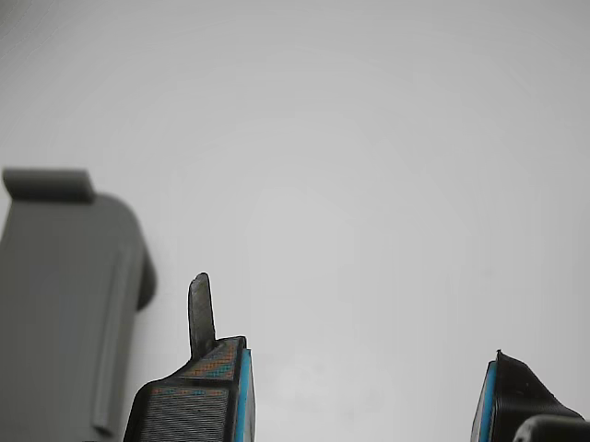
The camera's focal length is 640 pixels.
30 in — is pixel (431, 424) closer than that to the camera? Yes.
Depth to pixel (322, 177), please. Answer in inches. It's roughly 16 in from the lens.
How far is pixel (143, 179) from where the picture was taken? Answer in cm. It's roughly 41 cm from the lens.
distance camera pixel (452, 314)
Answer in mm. 373 mm.
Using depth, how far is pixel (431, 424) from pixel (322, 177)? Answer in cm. ~17 cm
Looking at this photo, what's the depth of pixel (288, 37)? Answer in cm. 48 cm from the camera.
